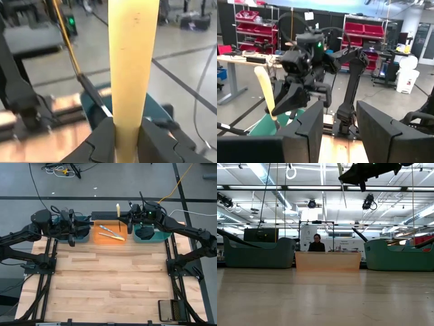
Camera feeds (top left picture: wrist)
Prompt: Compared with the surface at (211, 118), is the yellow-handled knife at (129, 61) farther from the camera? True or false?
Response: False

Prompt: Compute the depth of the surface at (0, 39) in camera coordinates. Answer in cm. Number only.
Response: 55.1

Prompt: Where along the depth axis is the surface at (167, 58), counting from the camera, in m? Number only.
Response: 3.078

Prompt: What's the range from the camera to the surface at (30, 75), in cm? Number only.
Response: 315.0

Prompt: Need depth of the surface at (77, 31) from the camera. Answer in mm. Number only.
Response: 4998

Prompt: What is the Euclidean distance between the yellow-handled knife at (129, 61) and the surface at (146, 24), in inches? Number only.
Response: 0.6

